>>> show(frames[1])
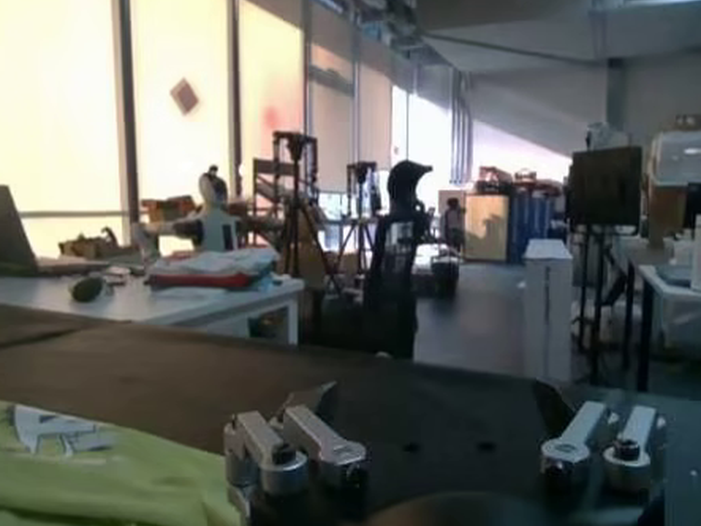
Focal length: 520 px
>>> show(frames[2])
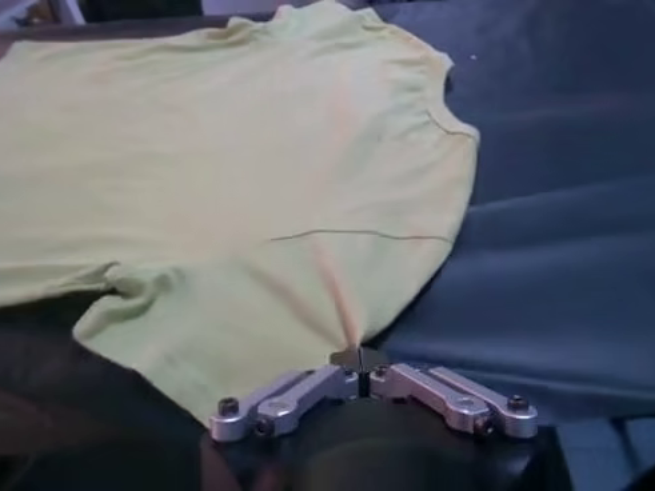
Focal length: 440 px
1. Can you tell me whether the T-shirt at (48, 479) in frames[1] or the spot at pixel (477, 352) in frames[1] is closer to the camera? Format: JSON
{"estimate": "T-shirt at (48, 479) in frames[1]"}
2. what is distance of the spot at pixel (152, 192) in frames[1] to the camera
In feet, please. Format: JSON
{"estimate_ft": 15.6}
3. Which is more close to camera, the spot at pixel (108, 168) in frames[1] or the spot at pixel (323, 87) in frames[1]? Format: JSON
{"estimate": "spot at pixel (108, 168) in frames[1]"}
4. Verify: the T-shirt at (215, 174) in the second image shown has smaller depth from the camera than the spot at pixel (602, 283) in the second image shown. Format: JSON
{"estimate": false}
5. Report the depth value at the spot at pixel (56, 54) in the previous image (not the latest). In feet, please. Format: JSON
{"estimate_ft": 13.2}
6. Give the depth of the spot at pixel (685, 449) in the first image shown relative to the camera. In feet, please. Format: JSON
{"estimate_ft": 1.5}
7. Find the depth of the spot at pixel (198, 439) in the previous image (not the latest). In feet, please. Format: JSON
{"estimate_ft": 1.7}
